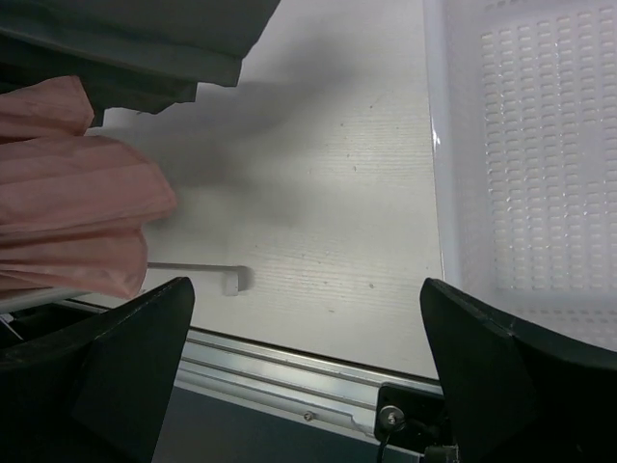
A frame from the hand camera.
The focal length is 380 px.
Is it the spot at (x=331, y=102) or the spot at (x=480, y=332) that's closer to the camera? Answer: the spot at (x=480, y=332)
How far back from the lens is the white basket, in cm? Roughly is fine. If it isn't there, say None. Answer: 35 centimetres
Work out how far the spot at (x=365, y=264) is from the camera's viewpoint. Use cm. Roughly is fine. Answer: 43 centimetres
